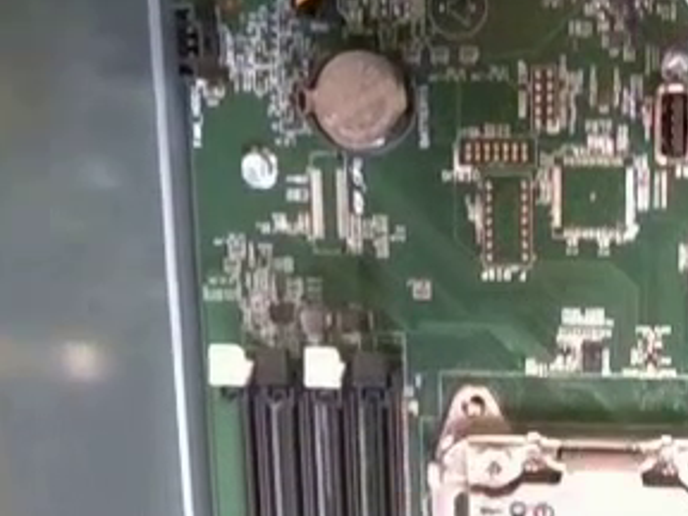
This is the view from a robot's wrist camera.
Q1. How far into the scene is the spot at [409, 424], counting from the camera in m? Answer in JSON.
A1. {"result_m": 0.209}

Q2. I want to know how far the spot at [8, 168] is from the camera. [m] Answer in JSON.
A2. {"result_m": 0.160}

Q3. Does the spot at [567, 120] lie beyond 0.4 m of the camera? Answer in JSON.
A3. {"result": false}

Q4. Are the camera and the spot at [564, 340] separated by more than 0.1 m? Answer in JSON.
A4. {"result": true}

Q5. Give me the range from the camera to the spot at [634, 283]. [m] Answer in JSON.
A5. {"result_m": 0.192}

Q6. So how far away from us is the spot at [574, 512] in this picture in m? Answer in JSON.
A6. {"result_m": 0.195}

Q7. Depth of the spot at [581, 13] from the viewer in m? Answer in JSON.
A7. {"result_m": 0.188}

